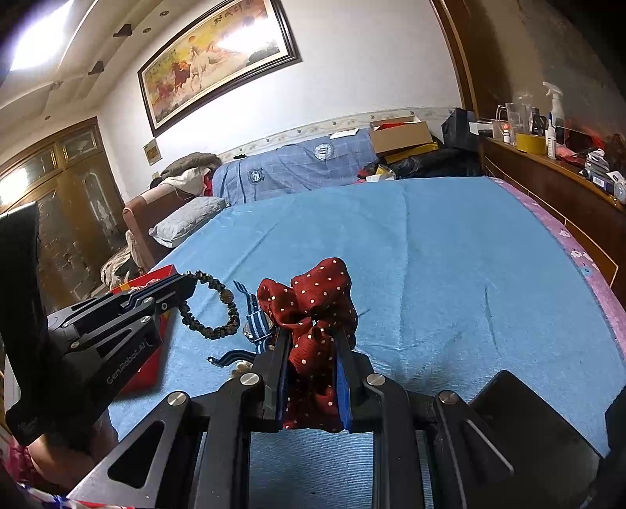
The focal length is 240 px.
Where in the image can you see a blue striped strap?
(256,321)

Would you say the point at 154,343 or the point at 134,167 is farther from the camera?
the point at 134,167

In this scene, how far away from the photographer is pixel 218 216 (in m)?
0.73

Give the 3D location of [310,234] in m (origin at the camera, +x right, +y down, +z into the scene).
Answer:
(0.003, -0.064, 0.437)

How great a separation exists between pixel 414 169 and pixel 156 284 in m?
1.23

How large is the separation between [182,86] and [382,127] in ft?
6.70

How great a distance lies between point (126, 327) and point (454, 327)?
25.9cm

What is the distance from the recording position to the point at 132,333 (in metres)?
0.10

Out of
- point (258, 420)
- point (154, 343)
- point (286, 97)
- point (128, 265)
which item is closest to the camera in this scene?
point (258, 420)

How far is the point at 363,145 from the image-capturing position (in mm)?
1411

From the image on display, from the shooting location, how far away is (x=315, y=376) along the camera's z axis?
9.4 cm

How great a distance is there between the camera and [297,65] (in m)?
1.37

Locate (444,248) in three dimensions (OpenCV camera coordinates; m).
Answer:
(0.192, -0.030, 0.299)

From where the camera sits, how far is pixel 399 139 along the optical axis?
109.6 cm

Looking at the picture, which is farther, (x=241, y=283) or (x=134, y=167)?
(x=134, y=167)

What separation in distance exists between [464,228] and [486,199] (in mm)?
158

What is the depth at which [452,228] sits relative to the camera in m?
0.33

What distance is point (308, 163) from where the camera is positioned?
1.58 metres
